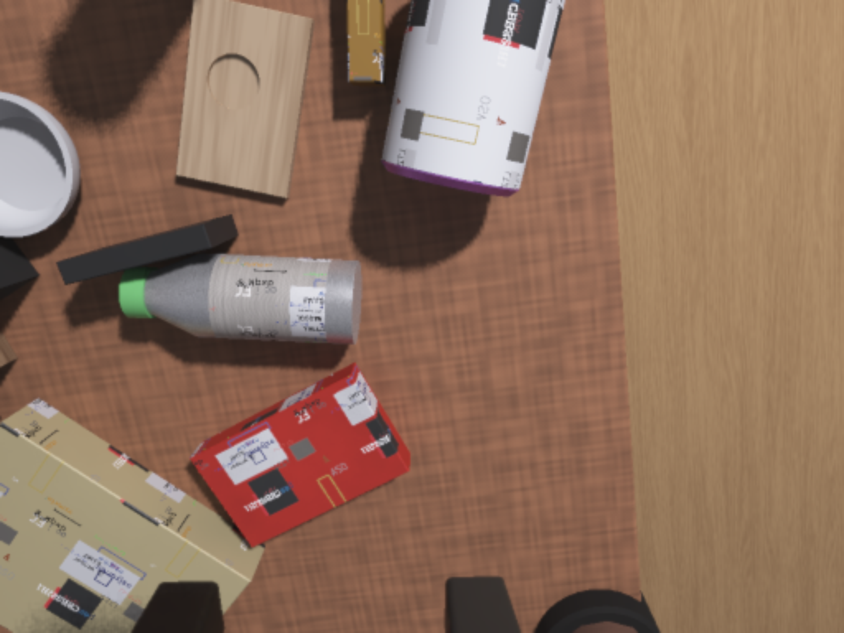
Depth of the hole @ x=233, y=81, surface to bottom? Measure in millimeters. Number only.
3
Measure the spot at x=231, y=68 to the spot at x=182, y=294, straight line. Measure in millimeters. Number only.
129
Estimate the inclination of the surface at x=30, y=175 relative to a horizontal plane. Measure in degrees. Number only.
0
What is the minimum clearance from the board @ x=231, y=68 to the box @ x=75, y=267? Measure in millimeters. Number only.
17
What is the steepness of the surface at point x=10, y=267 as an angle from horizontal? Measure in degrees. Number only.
90
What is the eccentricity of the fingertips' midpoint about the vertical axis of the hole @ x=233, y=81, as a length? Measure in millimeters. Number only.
141
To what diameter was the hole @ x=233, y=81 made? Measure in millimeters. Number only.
29
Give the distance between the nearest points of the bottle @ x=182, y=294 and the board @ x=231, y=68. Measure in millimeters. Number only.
34
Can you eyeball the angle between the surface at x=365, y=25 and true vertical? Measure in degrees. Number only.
90
